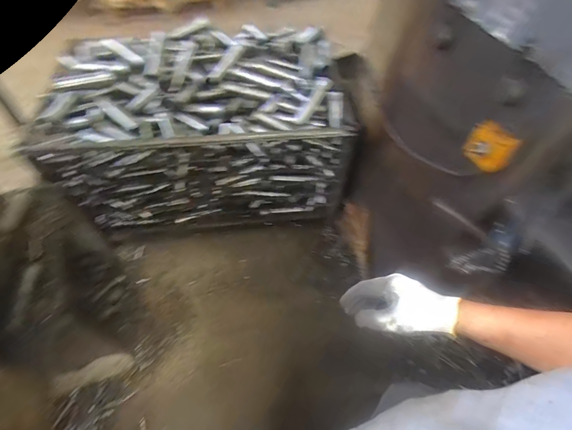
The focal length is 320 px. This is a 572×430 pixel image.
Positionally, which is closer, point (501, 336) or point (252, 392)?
point (501, 336)

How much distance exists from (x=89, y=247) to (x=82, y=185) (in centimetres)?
27.2

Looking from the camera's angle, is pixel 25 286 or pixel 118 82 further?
pixel 118 82

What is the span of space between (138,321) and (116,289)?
16.0 cm

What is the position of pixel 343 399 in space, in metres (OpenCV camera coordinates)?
(0.226, 0.719, 1.252)

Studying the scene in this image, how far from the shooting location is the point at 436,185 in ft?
2.828

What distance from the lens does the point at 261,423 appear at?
1.208 meters

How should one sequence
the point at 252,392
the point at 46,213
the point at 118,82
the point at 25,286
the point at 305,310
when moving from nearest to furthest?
the point at 25,286 → the point at 46,213 → the point at 118,82 → the point at 252,392 → the point at 305,310

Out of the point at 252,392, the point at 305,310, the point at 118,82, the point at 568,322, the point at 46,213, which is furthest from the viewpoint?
the point at 305,310

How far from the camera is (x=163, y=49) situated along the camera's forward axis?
1.192m

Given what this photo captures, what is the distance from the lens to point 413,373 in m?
1.228

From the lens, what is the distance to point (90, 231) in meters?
1.294

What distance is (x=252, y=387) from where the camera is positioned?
126.1cm

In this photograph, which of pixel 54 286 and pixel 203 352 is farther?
pixel 203 352

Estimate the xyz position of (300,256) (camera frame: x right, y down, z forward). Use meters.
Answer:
(0.069, 0.197, 1.524)

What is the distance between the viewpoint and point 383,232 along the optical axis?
46.76 inches

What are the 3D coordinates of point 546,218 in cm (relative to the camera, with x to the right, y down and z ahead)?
(63.5, 0.8, 78.1)

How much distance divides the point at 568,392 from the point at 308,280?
1276mm

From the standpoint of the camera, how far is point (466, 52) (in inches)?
27.86

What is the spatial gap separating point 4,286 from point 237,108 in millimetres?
920

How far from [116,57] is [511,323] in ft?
4.440

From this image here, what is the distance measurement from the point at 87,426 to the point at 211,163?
3.240 feet

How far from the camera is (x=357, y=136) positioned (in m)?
1.120
